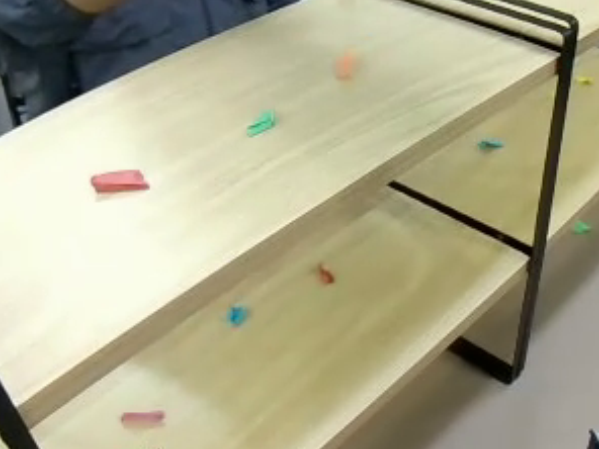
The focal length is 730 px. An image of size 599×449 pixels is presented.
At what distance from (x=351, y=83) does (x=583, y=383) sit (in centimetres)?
40.4

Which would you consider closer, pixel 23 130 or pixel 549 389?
pixel 23 130

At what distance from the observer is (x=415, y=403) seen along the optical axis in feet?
2.152

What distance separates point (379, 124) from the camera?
0.390 m

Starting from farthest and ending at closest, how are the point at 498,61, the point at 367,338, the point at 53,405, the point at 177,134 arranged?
the point at 367,338
the point at 498,61
the point at 177,134
the point at 53,405

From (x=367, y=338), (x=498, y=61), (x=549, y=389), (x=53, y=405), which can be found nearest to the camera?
(x=53, y=405)

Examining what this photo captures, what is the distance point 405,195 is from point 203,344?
23.4cm

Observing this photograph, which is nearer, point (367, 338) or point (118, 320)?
point (118, 320)

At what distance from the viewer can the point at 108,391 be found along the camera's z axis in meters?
0.490

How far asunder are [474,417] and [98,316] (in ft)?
1.456

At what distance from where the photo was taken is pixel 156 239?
326mm

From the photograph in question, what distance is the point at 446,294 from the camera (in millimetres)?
540

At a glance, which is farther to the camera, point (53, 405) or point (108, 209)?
point (108, 209)

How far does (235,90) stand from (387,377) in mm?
211

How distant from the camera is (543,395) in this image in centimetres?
64.8

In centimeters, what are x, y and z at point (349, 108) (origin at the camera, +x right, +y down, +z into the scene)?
(2.7, -6.5, 40.7)

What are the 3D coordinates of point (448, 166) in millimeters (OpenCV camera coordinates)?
(138, -55, 675)

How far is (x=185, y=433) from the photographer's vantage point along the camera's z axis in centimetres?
45.9

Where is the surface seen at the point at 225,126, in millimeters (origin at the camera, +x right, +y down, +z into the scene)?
(-41, -54, 399)

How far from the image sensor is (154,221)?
336 millimetres

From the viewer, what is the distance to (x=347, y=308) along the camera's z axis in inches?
21.20

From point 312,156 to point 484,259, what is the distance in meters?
0.251

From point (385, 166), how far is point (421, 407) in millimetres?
353
